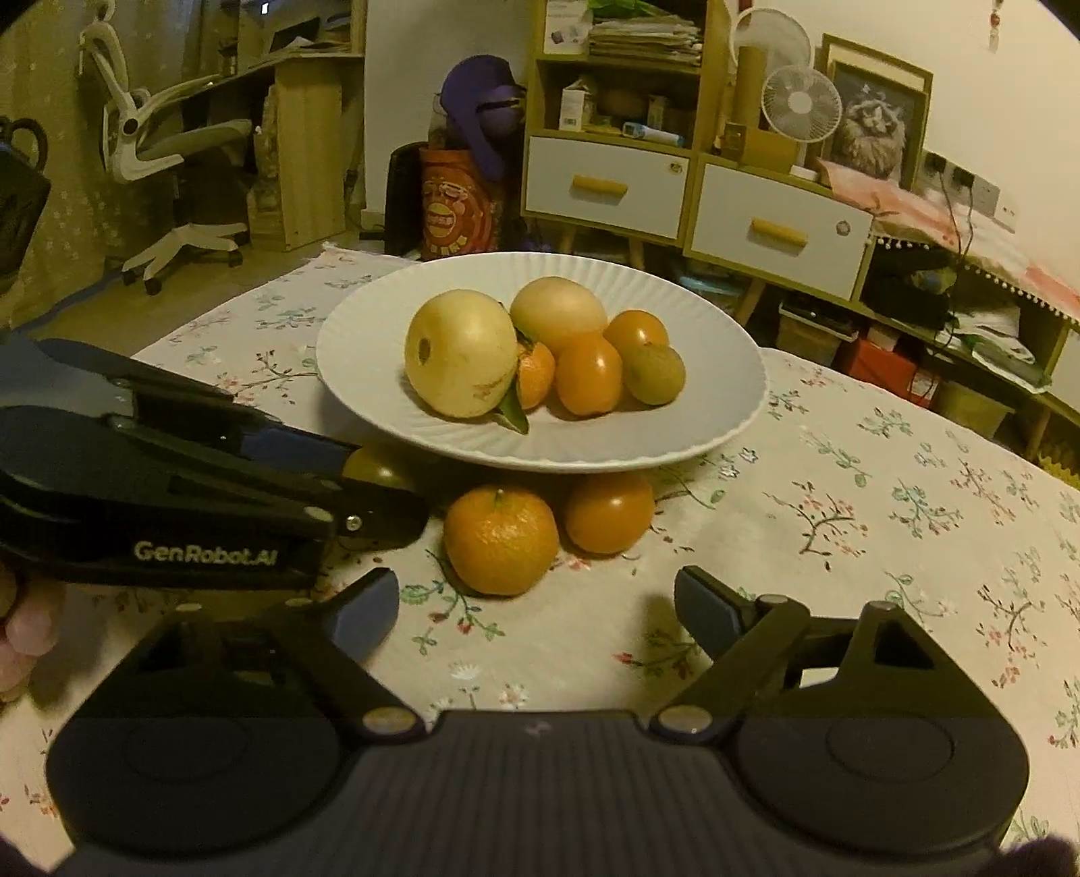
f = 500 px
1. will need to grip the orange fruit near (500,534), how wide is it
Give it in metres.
Roughly 0.037 m.
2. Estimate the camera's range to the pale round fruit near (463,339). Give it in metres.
I'd say 0.179 m.
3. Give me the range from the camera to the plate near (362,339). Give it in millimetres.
Roughly 228 mm.
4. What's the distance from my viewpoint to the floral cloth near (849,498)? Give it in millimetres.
207 mm or so.
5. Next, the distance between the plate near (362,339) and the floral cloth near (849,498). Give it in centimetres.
I get 24.8 cm.
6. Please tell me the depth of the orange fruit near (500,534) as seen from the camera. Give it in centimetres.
15.2 cm, roughly.
